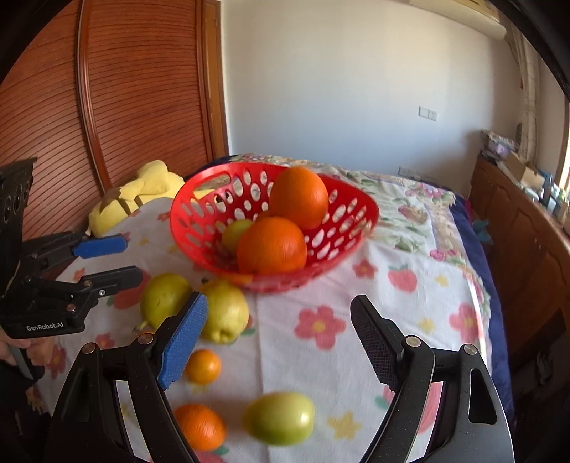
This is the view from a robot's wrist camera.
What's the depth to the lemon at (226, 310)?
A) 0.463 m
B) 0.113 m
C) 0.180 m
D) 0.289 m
C
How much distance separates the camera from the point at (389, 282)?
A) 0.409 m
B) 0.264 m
B
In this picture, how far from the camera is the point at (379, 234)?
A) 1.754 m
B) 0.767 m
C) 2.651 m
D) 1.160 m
B
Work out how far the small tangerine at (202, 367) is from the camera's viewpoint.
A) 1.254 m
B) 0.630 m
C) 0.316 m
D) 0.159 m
D
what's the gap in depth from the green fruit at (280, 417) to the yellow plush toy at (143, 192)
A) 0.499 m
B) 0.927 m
A
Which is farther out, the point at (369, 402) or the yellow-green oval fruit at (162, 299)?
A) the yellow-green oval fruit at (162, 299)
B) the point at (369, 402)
A
